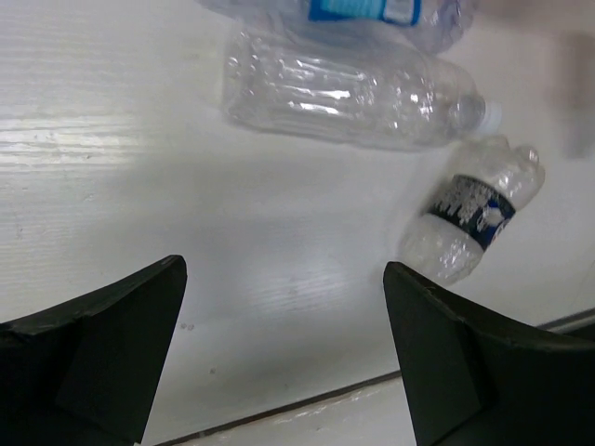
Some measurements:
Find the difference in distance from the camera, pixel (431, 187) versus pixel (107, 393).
by 22.7 centimetres

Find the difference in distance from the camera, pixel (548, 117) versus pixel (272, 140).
by 11.0 centimetres

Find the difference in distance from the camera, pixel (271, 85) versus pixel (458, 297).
by 14.8 centimetres

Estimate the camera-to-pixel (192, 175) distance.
Pixel (192, 175) sits about 23.8 centimetres away.

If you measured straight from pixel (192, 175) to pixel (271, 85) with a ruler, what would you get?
roughly 8.2 centimetres

